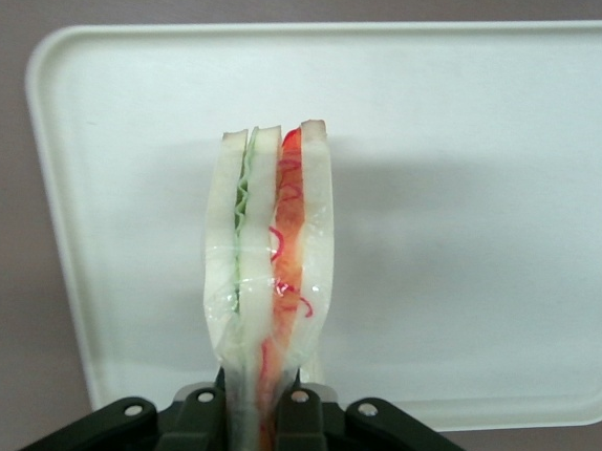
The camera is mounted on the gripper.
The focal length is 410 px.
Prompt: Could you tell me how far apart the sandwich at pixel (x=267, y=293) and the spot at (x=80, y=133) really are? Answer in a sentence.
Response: The direct distance between the sandwich at pixel (x=267, y=293) and the spot at (x=80, y=133) works out to 16.9cm.

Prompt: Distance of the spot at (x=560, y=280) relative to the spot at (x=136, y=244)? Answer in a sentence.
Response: As the crow flies, the spot at (x=136, y=244) to the spot at (x=560, y=280) is 27.7cm.

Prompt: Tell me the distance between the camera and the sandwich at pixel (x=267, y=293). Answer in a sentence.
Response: In this image, the depth of the sandwich at pixel (x=267, y=293) is roughly 13.1cm.

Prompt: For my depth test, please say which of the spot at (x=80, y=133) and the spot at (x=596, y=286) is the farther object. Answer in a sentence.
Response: Of the spot at (x=80, y=133) and the spot at (x=596, y=286), the one with the larger depth is the spot at (x=596, y=286).

